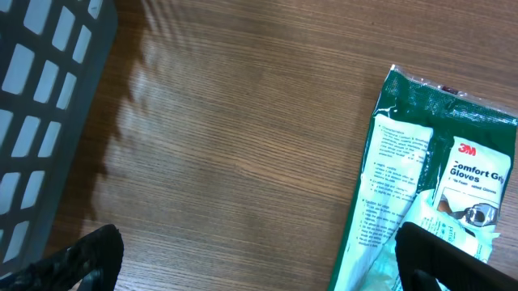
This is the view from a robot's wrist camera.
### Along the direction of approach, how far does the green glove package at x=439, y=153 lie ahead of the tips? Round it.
0.14 meters

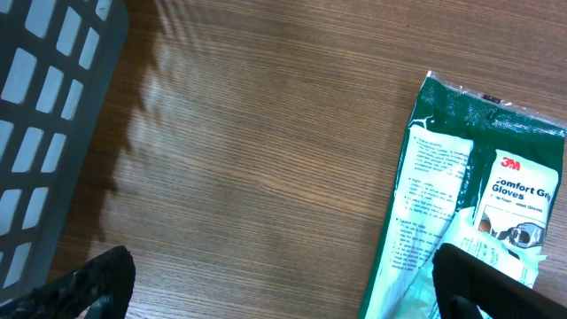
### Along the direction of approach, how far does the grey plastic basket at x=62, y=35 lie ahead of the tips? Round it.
0.11 meters

